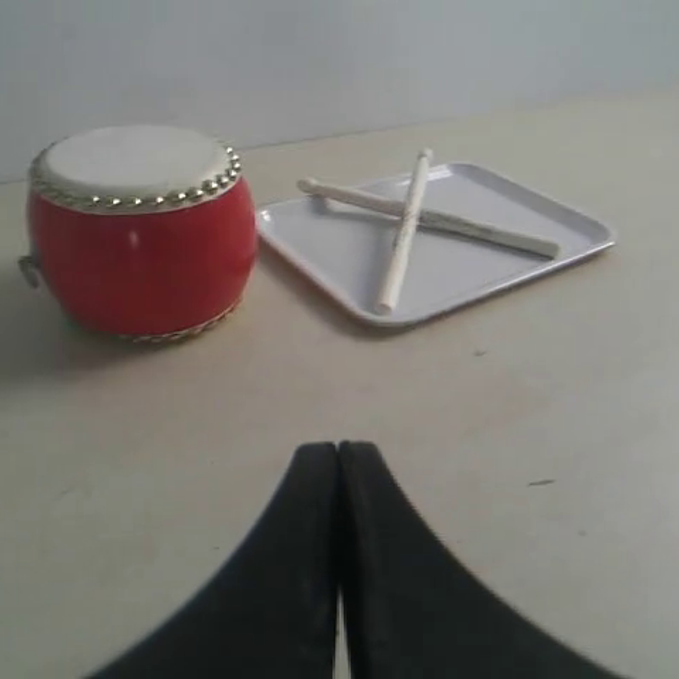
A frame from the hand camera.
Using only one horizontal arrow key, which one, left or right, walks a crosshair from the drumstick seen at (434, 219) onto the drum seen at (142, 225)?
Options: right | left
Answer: left
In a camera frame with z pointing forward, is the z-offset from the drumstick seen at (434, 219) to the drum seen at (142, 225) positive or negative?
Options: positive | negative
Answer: negative
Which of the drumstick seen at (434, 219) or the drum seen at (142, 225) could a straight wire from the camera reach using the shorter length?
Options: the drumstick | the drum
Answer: the drum
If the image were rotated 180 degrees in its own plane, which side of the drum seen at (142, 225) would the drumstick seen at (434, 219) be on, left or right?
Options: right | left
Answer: left
